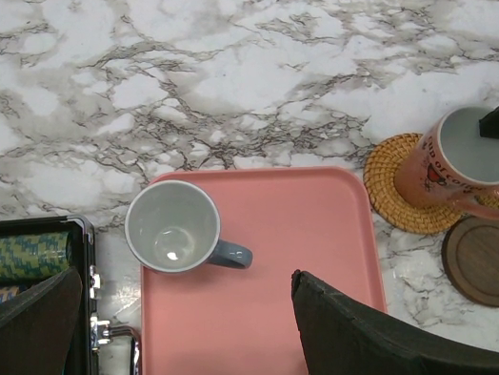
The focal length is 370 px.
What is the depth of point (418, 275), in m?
0.357
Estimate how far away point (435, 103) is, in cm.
40.3
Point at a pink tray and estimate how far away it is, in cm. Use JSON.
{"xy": [221, 338], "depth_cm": 33.5}
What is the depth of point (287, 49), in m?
0.415
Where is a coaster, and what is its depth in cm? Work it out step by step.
Pixel: (472, 246)
Edges: (472, 217), (472, 301)
Apparent span = 301 - 217 = 84 px
Actual span ~ 8.3 cm
Distance = focal length * actual span / apparent span = 370 * 8.3 / 84 = 36.6 cm
